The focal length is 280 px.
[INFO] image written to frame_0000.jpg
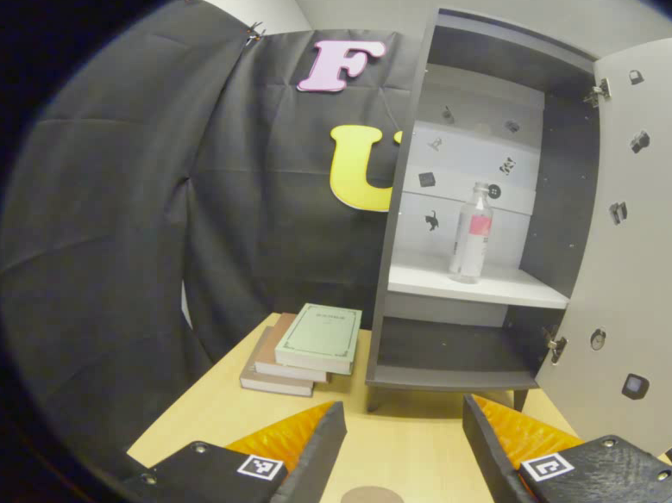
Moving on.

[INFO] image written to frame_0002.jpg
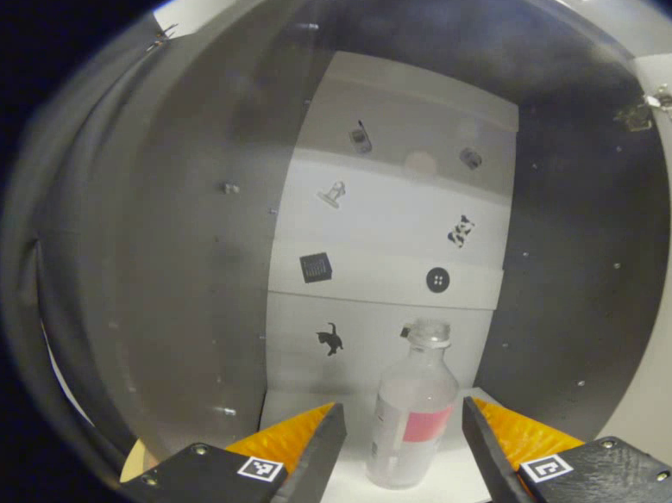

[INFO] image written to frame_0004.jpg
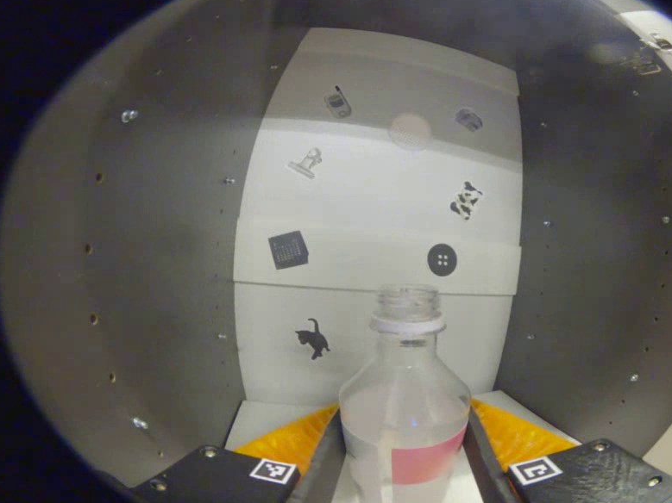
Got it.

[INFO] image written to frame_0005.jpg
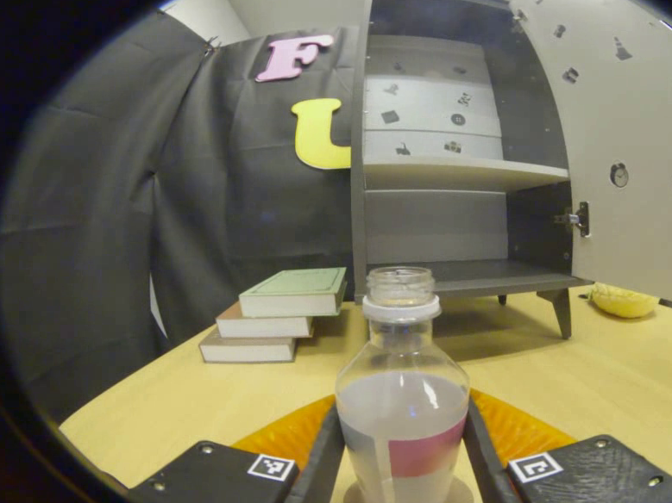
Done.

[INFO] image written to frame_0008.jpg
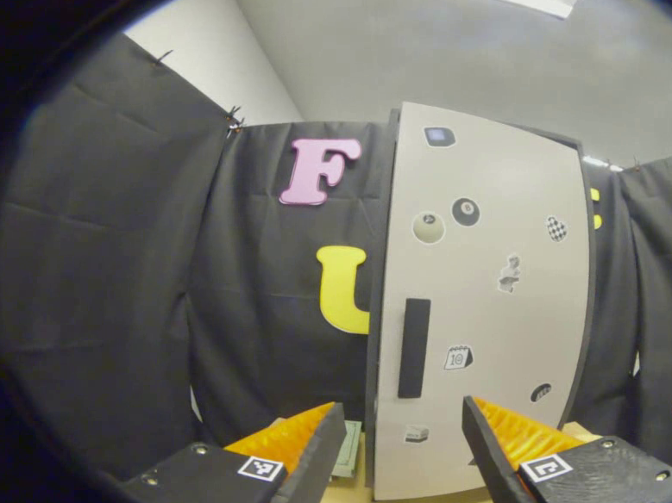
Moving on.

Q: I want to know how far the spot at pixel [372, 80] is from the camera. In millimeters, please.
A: 2077
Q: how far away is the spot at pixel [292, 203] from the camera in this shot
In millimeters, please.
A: 1065
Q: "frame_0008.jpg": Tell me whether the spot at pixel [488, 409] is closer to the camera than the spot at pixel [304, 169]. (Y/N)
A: Y
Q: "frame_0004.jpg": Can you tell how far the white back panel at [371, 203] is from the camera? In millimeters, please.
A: 317
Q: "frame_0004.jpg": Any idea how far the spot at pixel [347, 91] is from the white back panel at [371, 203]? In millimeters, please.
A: 189
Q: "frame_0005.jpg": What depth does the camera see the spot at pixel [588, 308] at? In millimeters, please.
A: 479
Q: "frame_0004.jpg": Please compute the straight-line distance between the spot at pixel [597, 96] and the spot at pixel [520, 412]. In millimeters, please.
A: 481
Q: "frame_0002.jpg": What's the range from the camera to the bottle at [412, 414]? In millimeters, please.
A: 159
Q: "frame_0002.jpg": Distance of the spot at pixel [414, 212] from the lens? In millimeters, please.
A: 393
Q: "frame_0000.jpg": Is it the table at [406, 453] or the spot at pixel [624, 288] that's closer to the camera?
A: spot at pixel [624, 288]
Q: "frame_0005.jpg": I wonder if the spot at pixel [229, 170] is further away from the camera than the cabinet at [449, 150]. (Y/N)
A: Y
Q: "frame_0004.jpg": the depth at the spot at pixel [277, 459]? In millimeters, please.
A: 78
